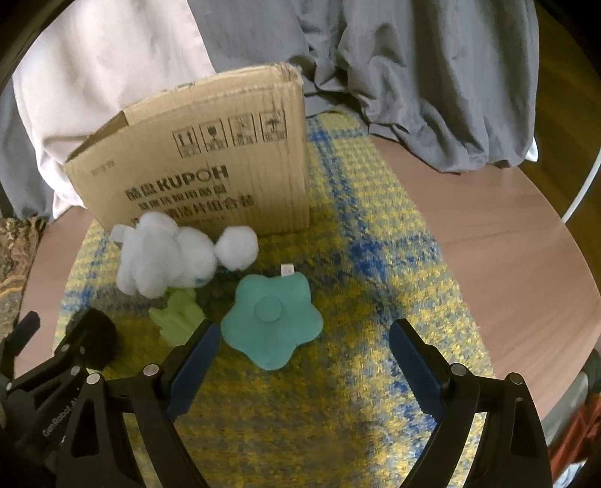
Give the white plush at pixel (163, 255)'s coordinates in the camera frame, in cm, with axes x right, y down, z forward. (-10.2, -0.2, 14.6)
